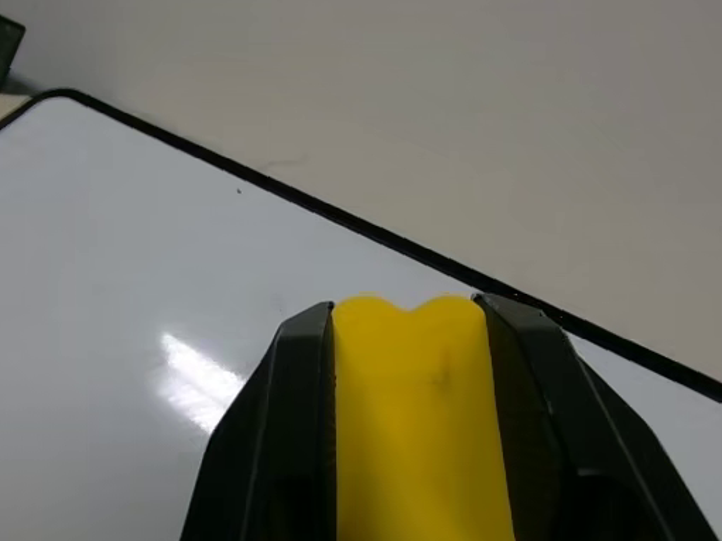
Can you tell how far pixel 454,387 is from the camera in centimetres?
approx. 9.1 cm
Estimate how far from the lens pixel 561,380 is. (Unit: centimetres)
approx. 7.3 cm
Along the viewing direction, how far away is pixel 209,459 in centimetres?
approx. 6.5 cm
